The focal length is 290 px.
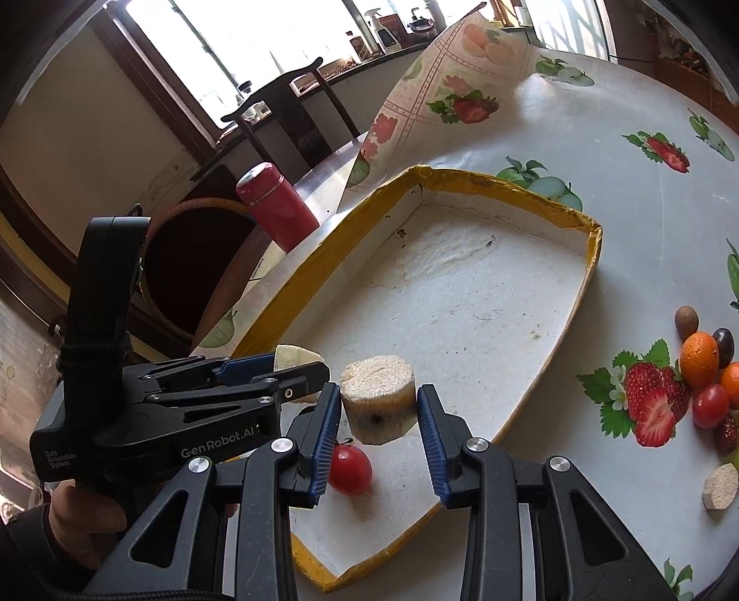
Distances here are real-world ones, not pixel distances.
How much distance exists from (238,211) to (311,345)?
1134 millimetres

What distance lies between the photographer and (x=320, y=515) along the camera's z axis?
160 millimetres

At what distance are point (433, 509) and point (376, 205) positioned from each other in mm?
238

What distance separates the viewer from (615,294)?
154mm

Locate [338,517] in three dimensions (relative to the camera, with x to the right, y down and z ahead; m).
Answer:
(-0.026, 0.133, 0.156)

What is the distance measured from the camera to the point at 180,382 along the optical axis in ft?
0.485

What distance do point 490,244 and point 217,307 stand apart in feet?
1.412

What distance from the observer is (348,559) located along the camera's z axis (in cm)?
13.5

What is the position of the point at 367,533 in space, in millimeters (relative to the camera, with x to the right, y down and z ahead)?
(-6, 136, 143)

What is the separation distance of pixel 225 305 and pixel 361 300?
11.78 inches

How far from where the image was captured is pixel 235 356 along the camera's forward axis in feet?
0.721

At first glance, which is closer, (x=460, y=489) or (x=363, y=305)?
(x=460, y=489)

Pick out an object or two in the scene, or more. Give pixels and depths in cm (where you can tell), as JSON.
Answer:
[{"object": "red cherry tomato", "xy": [350, 469], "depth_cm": 14.7}, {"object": "small cane slice", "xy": [721, 486]}, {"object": "chair", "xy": [287, 116], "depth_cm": 87.7}]

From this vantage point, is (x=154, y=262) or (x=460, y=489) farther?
(x=154, y=262)

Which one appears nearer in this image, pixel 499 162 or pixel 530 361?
pixel 530 361

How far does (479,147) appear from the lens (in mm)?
265

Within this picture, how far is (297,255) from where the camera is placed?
0.321m

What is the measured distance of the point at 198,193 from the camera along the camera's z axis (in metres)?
0.981
